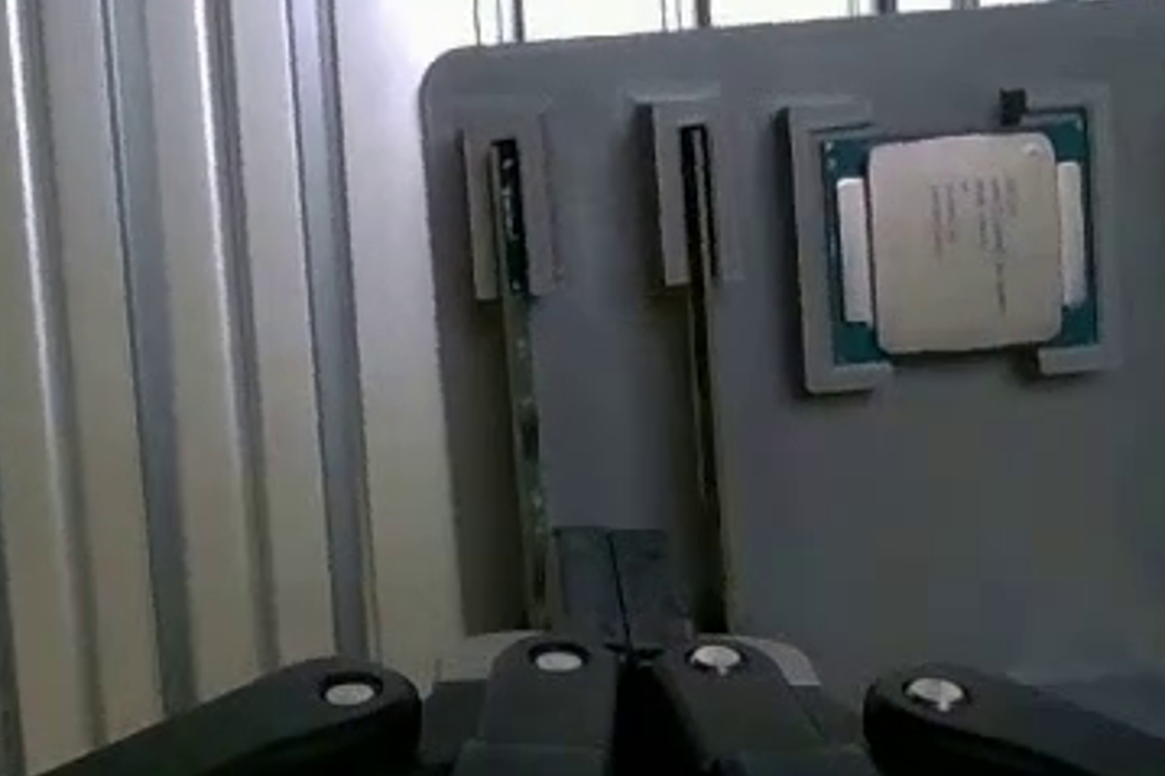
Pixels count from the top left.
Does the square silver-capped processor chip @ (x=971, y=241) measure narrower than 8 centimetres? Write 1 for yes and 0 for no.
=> 1
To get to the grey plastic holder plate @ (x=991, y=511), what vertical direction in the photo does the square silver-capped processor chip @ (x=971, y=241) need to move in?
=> down
